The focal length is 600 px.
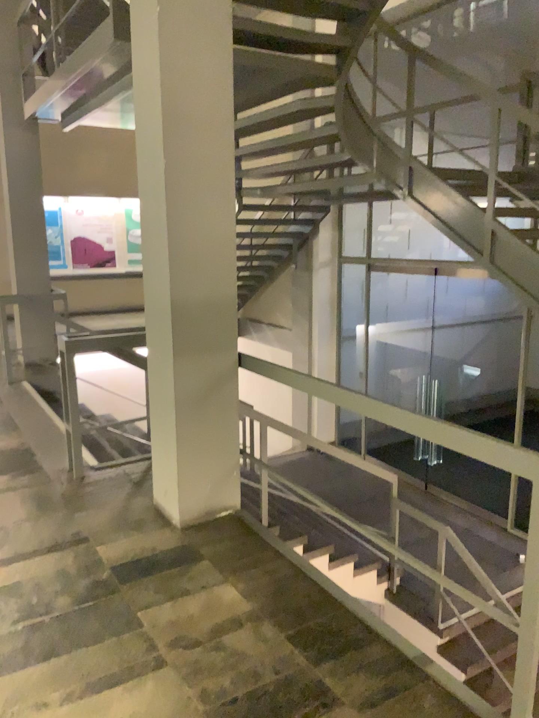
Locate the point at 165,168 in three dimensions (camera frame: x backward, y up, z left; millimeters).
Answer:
(-2885, 884, 496)

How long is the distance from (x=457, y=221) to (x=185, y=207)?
2.48 metres

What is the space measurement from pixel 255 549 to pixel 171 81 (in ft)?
7.40

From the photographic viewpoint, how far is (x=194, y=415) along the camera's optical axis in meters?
3.09

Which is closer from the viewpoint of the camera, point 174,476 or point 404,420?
point 404,420

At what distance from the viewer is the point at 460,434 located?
6.34 ft

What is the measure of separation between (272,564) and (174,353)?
113cm

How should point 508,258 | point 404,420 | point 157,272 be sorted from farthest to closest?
point 508,258 → point 157,272 → point 404,420

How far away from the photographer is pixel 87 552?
9.41 feet

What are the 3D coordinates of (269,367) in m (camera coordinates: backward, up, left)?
(-2.98, -0.08, -0.01)

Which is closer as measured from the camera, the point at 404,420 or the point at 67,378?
the point at 404,420

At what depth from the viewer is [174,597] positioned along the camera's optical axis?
2514 millimetres

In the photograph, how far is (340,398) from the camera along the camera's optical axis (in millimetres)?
2457

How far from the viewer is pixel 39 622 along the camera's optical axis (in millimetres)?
2357

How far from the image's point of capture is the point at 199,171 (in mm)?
2877

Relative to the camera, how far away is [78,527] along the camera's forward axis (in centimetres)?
312

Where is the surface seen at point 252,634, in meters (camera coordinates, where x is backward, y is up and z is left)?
(-2.28, -1.08, 0.06)

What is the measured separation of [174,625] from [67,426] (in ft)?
6.28

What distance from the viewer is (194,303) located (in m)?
2.99

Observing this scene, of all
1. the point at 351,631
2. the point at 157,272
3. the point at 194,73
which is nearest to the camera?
the point at 351,631

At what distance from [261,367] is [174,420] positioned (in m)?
0.53

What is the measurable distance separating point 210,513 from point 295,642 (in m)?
1.09
